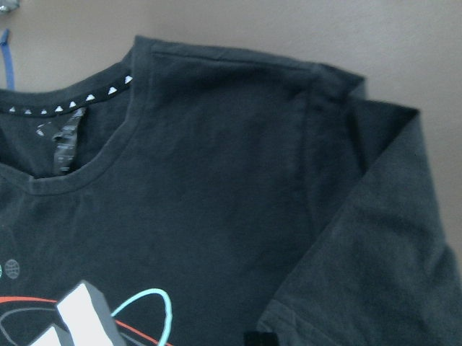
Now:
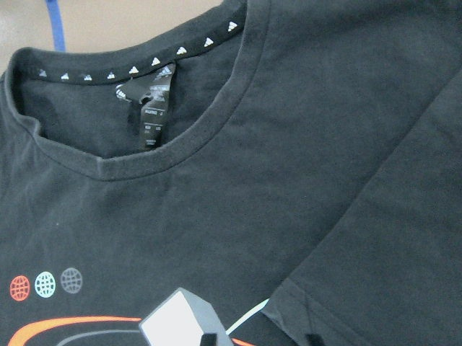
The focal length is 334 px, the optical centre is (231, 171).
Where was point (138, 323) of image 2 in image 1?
[54, 304]
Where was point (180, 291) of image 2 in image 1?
[82, 282]
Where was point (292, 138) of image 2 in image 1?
[164, 172]
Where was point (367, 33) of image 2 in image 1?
[221, 93]
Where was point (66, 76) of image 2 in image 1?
[13, 109]
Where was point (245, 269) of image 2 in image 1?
[127, 269]
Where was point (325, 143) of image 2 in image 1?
[186, 177]
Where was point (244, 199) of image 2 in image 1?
[129, 216]
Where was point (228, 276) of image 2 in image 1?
[115, 273]
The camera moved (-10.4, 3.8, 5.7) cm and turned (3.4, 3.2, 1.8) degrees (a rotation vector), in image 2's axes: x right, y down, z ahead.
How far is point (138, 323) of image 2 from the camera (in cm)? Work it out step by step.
Match in image 1: (54, 304)
Lens distortion: small
Without the rotation = (54, 304) rotated by (-3.4, -3.2, -1.8) degrees = (29, 339)
Shift in x = 29 - 138 = -109 px
Pixels from centre = 29 - 231 = -202 px
Depth = (focal length × move right - pixels from centre × move ahead) / shift = (334 × (-10.4) - (-202) × 5.7) / (-109) = (-3473.6 - (-1151.4)) / (-109) = -2322.2 / (-109) = 21.3 cm
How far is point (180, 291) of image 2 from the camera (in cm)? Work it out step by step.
Match in image 1: (82, 282)
Lens distortion: small
Without the rotation = (82, 282) rotated by (-3.4, -3.2, -1.8) degrees = (59, 313)
Shift in x = 59 - 180 = -121 px
Pixels from centre = 59 - 231 = -172 px
Depth = (focal length × move right - pixels from centre × move ahead) / shift = (334 × (-10.4) - (-172) × 5.7) / (-121) = (-3473.6 - (-980.4)) / (-121) = -2493.2 / (-121) = 20.6 cm
